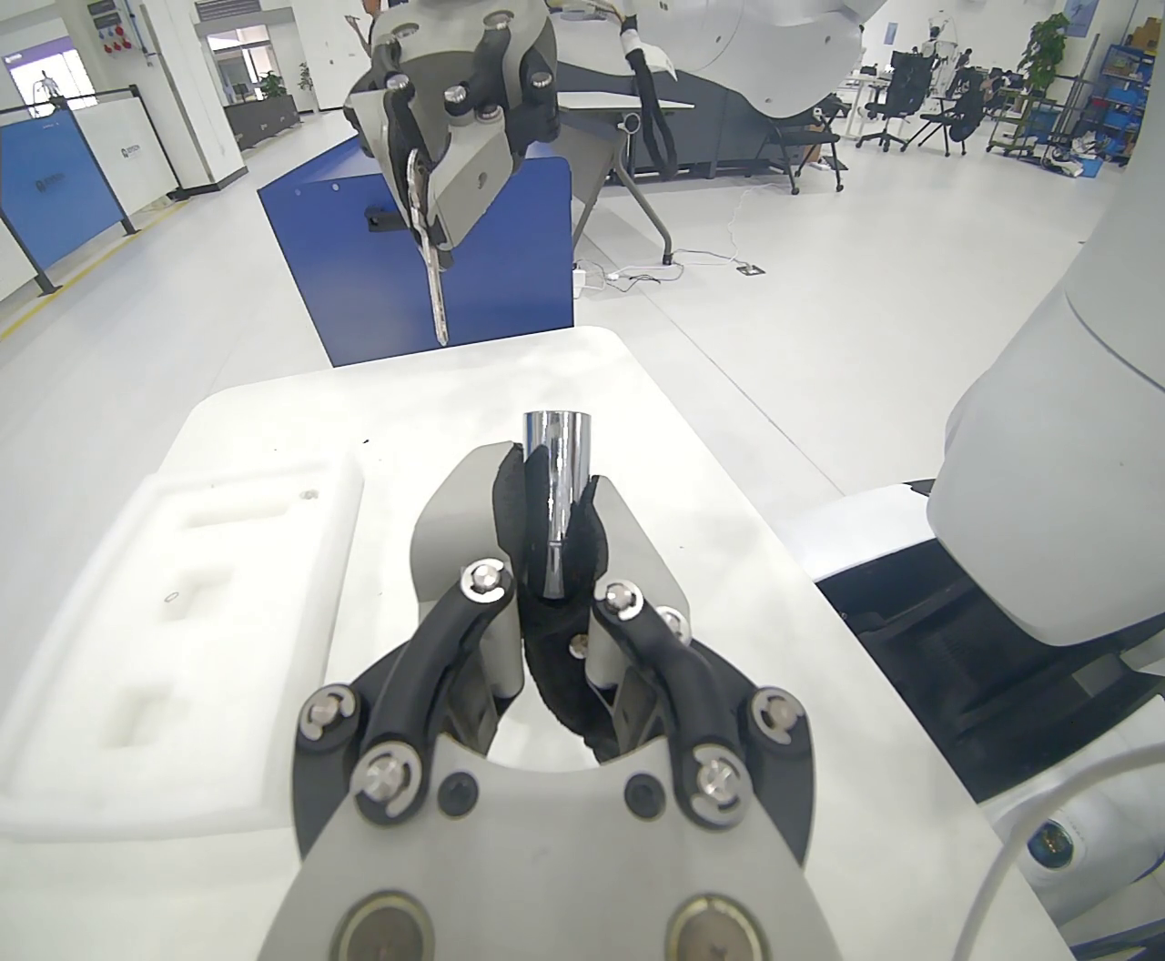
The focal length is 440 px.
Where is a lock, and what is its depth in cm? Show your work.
Pixel: (555, 482)
Edges: (557, 410), (557, 599)
Size in pixels = 599 - 410 = 189 px
Real size ≈ 5.0 cm
Depth = focal length × real size / size in pixels = 440 × 5.0 / 189 = 11.6 cm
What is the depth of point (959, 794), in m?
0.23
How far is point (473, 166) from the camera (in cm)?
15.0
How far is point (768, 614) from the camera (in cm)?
32.2
